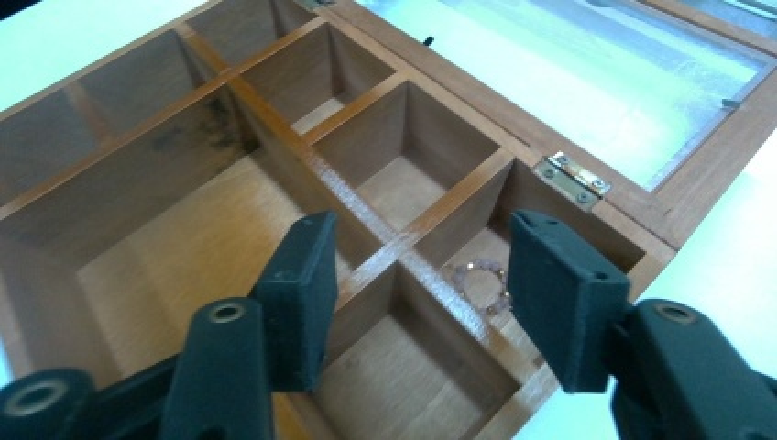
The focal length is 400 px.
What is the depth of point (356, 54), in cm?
20.7
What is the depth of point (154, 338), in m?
0.185
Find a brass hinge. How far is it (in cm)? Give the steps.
Position in the image: (578, 184)
Opposite edges: (543, 161), (601, 199)
Size in the image = √((601 - 543)² + (199 - 161)²) = 69 px
True size ≈ 2.5 cm
Distance = focal length × true size / size in the image = 400 × 2.5 / 69 = 14.5 cm
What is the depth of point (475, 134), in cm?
16.9
